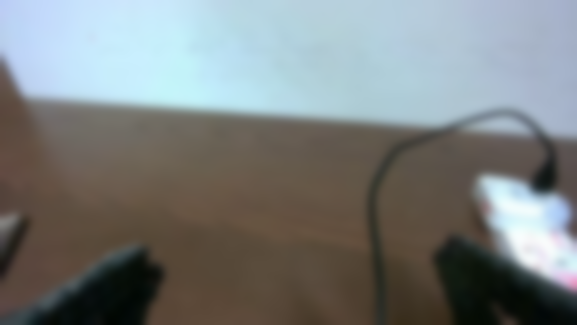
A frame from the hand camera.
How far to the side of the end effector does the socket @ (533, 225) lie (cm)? right by 24.5
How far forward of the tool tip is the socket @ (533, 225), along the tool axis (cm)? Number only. 16.5
